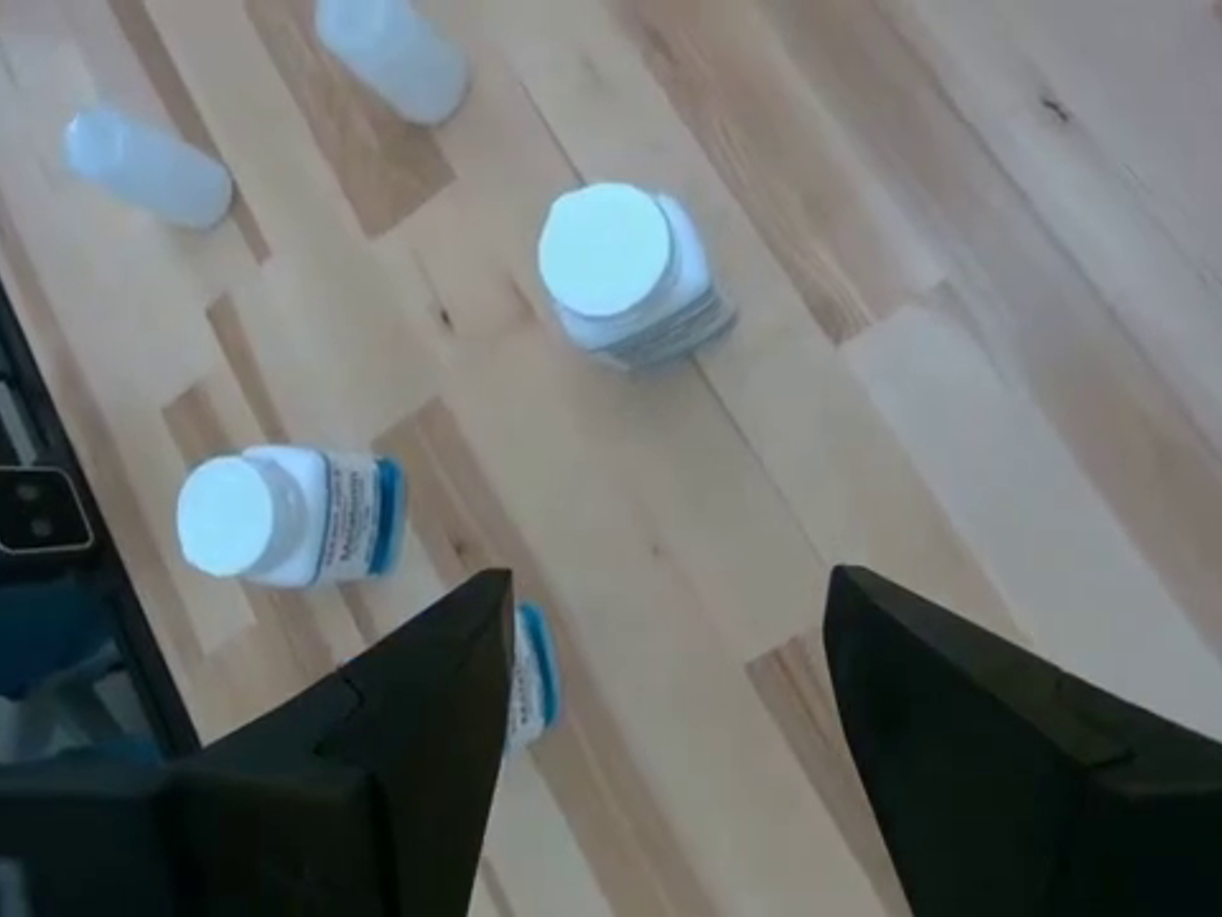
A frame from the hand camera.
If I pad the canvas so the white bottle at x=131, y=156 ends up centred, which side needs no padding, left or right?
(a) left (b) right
b
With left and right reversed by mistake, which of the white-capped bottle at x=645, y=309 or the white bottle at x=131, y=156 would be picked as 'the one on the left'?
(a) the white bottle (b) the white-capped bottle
b
